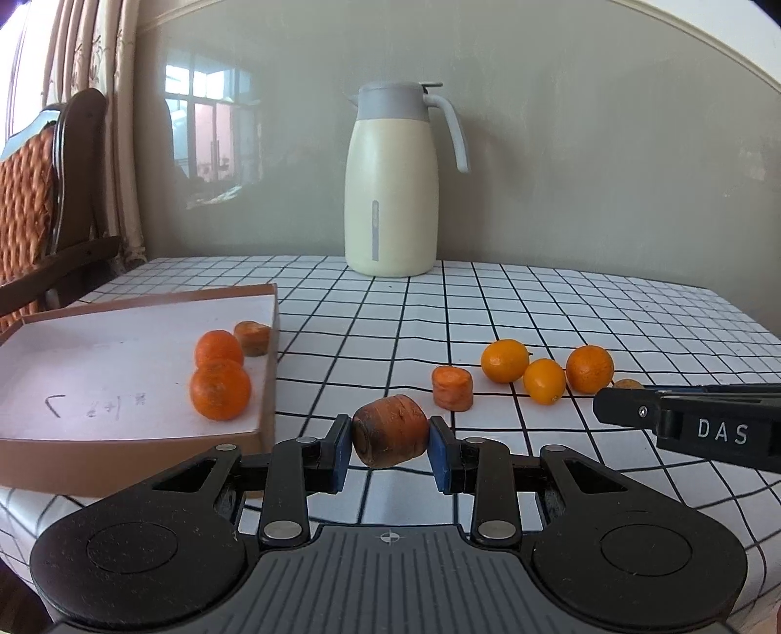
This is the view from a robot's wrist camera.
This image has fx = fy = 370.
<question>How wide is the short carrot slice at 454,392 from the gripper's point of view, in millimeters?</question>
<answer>~27 mm</answer>
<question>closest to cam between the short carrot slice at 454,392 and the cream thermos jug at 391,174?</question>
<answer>the short carrot slice</answer>
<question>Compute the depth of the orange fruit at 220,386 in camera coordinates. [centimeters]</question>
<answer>~20.6 cm</answer>
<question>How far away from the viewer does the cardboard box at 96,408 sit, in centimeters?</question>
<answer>~21.2 cm</answer>
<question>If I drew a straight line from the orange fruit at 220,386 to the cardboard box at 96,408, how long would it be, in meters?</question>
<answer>~0.128 m</answer>
